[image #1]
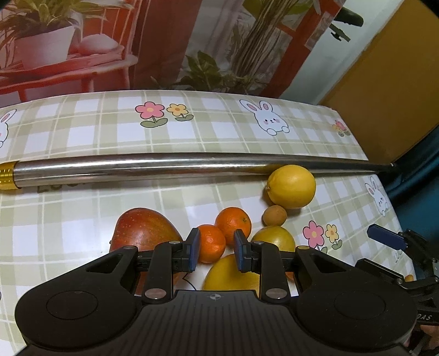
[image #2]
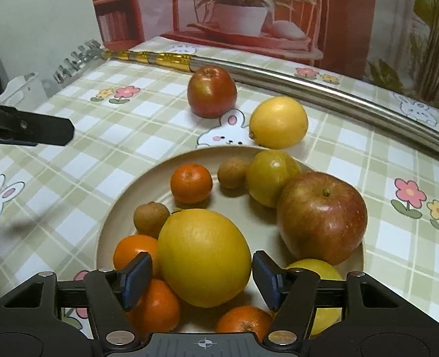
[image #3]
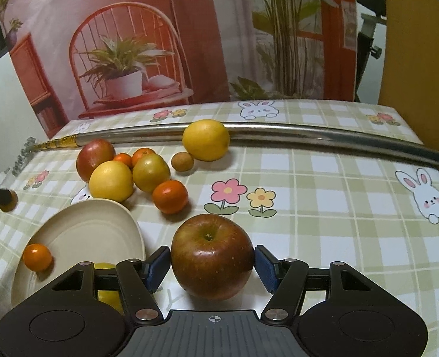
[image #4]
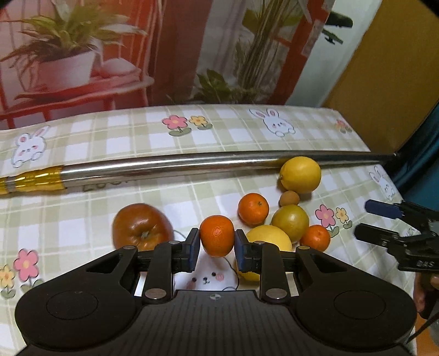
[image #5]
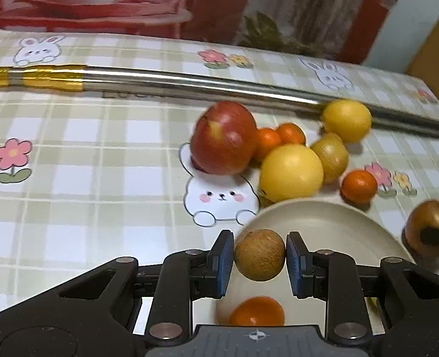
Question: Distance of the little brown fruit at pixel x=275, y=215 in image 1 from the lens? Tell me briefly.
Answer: Approximately 22 cm.

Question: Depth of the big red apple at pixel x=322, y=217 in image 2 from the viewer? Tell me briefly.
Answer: Approximately 16 cm.

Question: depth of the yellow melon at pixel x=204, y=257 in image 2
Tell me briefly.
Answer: 12 cm, roughly.

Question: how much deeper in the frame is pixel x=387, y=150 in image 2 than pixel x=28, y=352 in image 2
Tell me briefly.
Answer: 25 cm farther.

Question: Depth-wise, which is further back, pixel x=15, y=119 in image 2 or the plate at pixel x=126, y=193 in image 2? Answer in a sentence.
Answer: The plate at pixel x=126, y=193 in image 2 is further.

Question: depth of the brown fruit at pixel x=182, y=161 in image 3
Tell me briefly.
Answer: About 28 cm from the camera.

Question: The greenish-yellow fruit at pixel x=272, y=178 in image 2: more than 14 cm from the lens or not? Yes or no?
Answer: yes

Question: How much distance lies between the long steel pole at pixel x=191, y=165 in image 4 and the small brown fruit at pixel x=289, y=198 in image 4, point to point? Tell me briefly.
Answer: About 13 cm apart.

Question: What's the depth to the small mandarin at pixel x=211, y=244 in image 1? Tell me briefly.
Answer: 17 cm.

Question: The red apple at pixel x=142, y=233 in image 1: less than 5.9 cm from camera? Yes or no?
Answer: no

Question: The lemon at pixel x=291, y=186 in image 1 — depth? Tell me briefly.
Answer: 21 cm.

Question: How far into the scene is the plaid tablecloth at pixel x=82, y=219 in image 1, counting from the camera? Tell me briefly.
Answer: Roughly 17 cm from the viewpoint.

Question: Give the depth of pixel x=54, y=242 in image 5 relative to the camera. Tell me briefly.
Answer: 22 cm, roughly.

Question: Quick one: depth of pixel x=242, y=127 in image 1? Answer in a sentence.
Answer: I'd say 30 cm.

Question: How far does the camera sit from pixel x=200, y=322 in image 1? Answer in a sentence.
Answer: The depth is 5 cm.

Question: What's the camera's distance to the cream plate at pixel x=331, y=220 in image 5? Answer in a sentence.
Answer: I'd say 27 cm.

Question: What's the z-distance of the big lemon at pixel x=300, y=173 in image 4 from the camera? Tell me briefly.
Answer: 25 cm.

